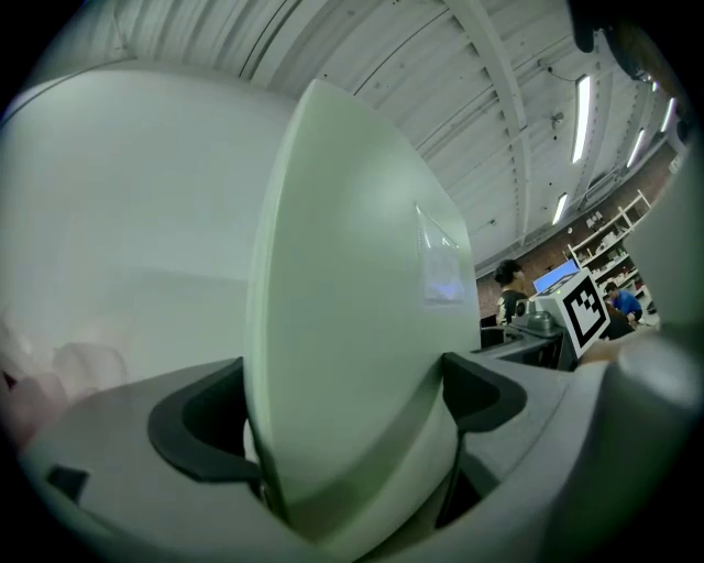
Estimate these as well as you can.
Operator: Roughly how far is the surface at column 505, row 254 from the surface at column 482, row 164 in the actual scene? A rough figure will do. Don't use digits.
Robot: Four hundred forty-seven centimetres
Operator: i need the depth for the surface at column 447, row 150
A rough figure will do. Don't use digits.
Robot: One hundred thirty-seven centimetres
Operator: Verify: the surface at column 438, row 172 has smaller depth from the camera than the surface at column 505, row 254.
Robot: Yep
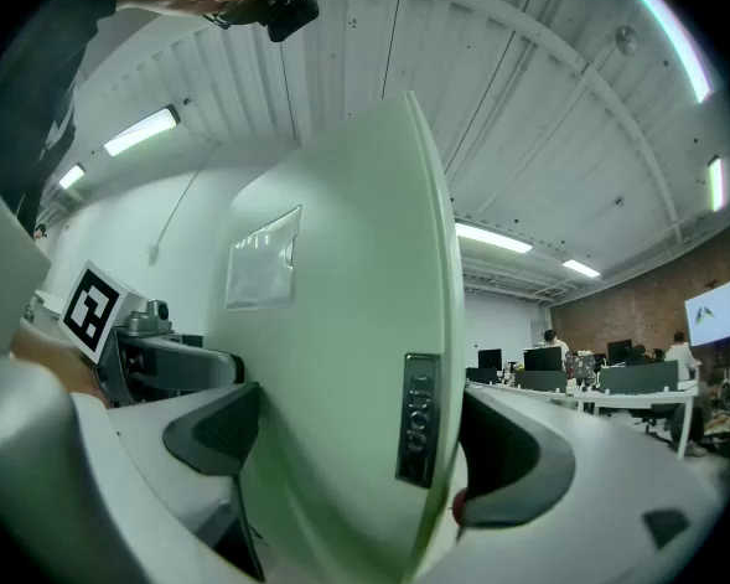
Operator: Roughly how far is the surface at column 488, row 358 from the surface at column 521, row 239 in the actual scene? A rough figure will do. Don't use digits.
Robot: Two hundred twenty-eight centimetres
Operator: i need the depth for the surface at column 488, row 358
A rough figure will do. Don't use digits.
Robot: Three hundred eleven centimetres
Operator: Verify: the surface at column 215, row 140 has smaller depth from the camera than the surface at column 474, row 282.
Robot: Yep
